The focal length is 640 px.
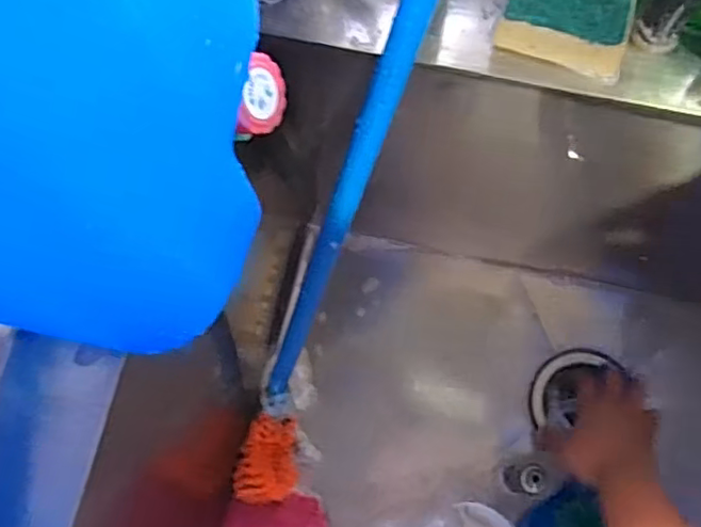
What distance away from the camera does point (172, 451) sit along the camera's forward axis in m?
0.62

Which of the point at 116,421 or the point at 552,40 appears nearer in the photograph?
the point at 552,40

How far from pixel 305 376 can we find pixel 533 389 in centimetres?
25.2

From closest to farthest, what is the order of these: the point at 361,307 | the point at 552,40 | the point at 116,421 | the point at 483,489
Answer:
the point at 552,40 < the point at 116,421 < the point at 483,489 < the point at 361,307

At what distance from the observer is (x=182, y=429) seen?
0.63m

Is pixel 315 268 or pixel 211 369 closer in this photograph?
pixel 315 268

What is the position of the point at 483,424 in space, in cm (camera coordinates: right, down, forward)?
(14.4, 17.3, 67.2)

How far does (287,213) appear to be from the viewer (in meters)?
0.68

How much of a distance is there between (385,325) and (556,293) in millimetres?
199

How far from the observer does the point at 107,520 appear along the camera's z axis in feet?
1.89

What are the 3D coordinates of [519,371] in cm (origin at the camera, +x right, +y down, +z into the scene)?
(18.9, 12.1, 69.1)

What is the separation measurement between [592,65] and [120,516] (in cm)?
53.2

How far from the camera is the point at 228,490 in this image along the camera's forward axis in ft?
2.11

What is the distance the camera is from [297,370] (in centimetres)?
69.8

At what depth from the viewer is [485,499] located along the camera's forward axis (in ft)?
2.13

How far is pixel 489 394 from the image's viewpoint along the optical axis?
679mm

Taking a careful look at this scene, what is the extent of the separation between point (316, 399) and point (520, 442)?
225mm

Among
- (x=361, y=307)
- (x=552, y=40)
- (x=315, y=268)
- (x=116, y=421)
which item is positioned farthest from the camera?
(x=361, y=307)

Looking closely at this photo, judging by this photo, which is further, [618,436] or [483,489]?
[483,489]

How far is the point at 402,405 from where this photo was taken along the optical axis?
2.253 feet

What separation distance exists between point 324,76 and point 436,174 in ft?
0.95

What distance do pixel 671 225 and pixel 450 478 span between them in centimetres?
39.7

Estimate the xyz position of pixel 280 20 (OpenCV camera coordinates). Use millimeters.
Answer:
(-43, -156, 426)
